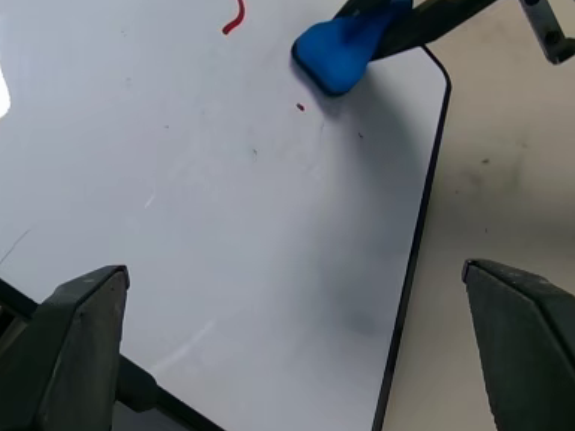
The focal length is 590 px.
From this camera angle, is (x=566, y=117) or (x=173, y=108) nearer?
(x=173, y=108)

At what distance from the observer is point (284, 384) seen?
0.662 feet

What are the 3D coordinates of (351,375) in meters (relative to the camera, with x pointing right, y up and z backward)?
(0.024, -0.061, -0.225)

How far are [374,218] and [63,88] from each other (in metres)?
0.15

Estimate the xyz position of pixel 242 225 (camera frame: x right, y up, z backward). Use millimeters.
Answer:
(-17, -4, -220)

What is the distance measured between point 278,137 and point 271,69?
3.6 centimetres

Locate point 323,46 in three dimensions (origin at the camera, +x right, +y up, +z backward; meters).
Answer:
(0.017, 0.079, -0.287)

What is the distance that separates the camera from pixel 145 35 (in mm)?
226

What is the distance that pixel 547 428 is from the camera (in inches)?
3.42

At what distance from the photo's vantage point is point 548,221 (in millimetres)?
310

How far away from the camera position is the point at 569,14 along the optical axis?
463mm

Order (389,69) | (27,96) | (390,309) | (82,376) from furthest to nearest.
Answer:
(389,69) → (390,309) → (27,96) → (82,376)

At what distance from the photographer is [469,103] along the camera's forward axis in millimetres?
380

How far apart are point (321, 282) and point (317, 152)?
63mm

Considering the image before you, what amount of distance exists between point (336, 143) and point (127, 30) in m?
0.11

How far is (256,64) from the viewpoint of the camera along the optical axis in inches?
10.39

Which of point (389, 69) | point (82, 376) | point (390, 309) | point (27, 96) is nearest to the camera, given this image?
point (82, 376)

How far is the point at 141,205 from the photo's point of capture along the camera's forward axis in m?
0.19

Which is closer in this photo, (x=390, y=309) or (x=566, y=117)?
(x=390, y=309)

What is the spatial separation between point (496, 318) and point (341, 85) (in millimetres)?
198

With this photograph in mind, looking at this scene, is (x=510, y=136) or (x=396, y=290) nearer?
(x=396, y=290)

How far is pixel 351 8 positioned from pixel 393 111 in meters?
0.06

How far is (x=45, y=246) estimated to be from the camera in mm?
165
